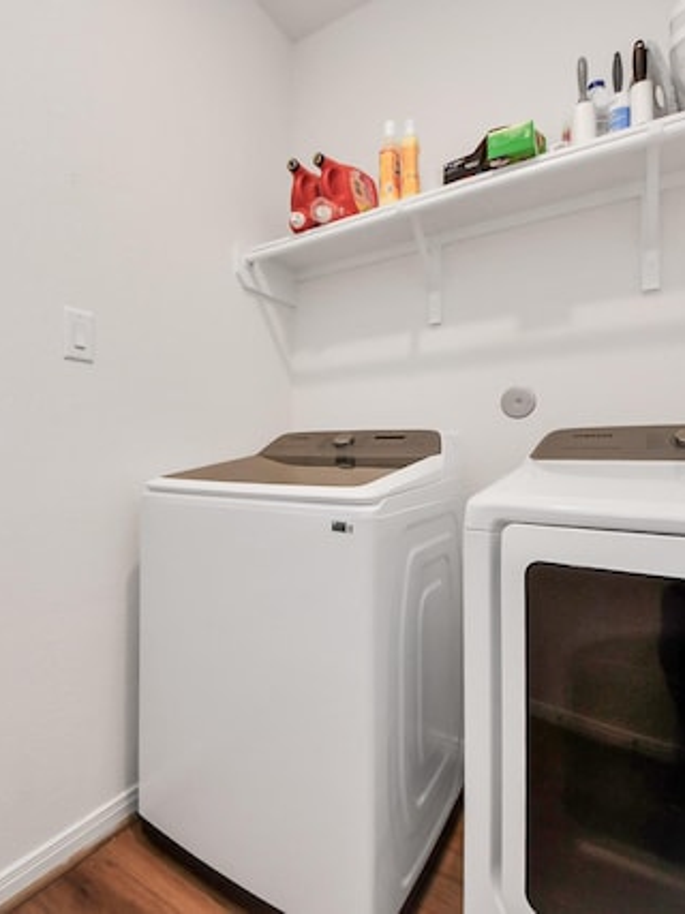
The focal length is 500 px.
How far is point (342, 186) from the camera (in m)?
1.68
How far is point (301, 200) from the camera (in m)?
1.71
